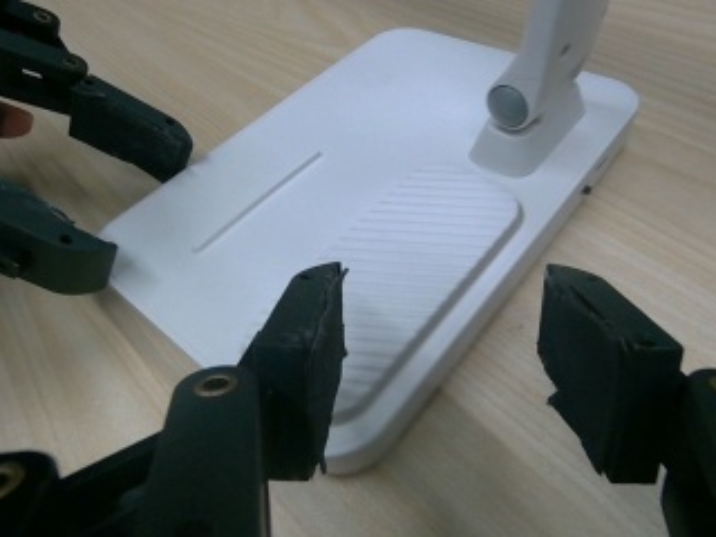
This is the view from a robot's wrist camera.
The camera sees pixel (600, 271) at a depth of 146mm.
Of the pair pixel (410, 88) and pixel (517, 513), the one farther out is pixel (410, 88).
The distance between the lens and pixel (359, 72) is 207mm.
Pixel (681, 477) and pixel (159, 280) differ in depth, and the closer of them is pixel (681, 477).
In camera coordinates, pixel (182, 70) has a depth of 256mm.
